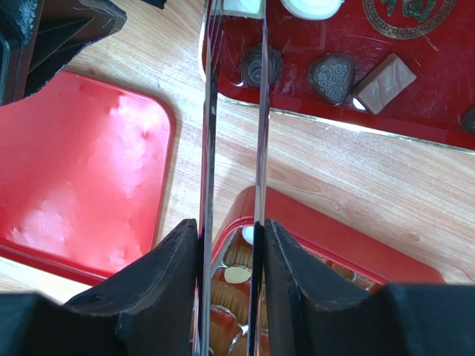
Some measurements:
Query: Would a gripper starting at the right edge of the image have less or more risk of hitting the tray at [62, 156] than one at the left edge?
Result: Less
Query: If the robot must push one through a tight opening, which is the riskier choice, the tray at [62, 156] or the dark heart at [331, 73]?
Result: The tray
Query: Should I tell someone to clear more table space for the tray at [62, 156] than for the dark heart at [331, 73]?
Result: Yes
